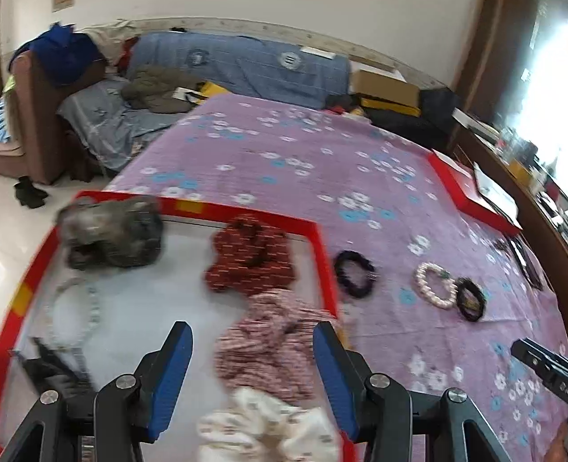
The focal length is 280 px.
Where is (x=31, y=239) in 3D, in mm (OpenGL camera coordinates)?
(-1358, -7, -1018)

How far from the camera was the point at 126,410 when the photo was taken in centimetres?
5.3

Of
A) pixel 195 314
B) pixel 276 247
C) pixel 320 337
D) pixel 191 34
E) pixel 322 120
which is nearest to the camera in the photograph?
pixel 320 337

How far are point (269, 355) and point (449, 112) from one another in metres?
1.65

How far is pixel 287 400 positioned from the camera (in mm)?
158

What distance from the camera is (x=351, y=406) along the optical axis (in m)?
0.07

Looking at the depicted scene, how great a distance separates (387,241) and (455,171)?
0.41m

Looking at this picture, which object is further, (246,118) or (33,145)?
(33,145)

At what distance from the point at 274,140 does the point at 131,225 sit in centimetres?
37.0

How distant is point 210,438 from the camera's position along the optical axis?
125 millimetres

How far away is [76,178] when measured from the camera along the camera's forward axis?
141.0cm

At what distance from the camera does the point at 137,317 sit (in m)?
0.18

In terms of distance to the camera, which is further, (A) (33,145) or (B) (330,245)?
(A) (33,145)

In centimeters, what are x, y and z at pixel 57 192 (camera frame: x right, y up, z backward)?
(-141.8, 29.0, -129.7)

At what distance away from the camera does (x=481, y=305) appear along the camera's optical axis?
29.7 centimetres

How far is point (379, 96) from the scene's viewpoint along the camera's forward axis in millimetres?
1232

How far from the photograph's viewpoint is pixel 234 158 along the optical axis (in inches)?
16.28

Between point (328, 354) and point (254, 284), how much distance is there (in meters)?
0.13

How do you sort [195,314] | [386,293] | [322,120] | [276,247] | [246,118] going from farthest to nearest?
1. [322,120]
2. [246,118]
3. [386,293]
4. [276,247]
5. [195,314]

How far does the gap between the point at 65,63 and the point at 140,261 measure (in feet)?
5.38

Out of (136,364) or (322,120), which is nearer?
(136,364)

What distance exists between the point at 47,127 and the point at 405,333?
6.106ft

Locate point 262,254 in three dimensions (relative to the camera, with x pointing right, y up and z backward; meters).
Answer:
(-0.019, -0.020, -0.238)
